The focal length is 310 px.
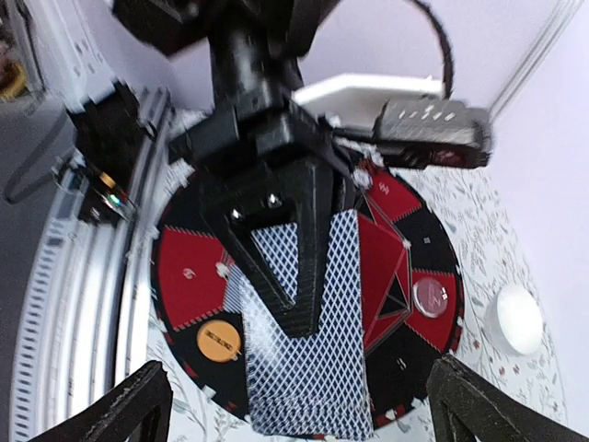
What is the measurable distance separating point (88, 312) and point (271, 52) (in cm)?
35.1

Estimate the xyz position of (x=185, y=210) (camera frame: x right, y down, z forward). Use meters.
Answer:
(-0.154, -0.012, 0.420)

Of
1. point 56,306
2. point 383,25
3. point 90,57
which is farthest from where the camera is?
point 383,25

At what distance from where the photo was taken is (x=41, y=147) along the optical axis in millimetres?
411

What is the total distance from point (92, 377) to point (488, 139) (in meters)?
0.412

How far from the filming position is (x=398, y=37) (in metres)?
0.497

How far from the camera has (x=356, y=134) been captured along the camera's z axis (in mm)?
153

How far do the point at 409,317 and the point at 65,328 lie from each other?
0.455 m

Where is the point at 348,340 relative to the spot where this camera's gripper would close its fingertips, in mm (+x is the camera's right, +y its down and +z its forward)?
(22, 1, 36)

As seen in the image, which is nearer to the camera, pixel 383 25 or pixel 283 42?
pixel 283 42

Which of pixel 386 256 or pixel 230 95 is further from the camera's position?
pixel 386 256

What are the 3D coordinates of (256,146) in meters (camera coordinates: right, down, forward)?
(-0.016, -0.030, 0.128)

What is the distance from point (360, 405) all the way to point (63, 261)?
0.398 m

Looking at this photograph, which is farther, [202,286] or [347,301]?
[202,286]

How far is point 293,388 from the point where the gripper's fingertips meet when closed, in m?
0.048

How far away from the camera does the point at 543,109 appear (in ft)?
1.627

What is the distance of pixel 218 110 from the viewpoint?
0.124 meters

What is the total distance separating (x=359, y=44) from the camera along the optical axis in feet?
1.680

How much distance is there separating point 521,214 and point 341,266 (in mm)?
645

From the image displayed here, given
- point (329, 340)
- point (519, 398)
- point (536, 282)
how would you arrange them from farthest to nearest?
point (536, 282), point (519, 398), point (329, 340)

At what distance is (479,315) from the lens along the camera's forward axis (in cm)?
44.3

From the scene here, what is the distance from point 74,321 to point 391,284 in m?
0.430

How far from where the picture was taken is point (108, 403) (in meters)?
0.063

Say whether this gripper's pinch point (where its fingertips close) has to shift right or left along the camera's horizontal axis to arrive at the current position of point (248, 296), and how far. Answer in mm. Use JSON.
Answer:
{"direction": "left", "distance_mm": 25}

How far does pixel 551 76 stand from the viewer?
46.3 centimetres

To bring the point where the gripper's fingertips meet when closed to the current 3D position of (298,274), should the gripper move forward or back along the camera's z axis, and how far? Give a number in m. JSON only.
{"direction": "forward", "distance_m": 0.042}

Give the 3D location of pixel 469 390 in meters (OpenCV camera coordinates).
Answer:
(0.048, 0.048, 0.069)
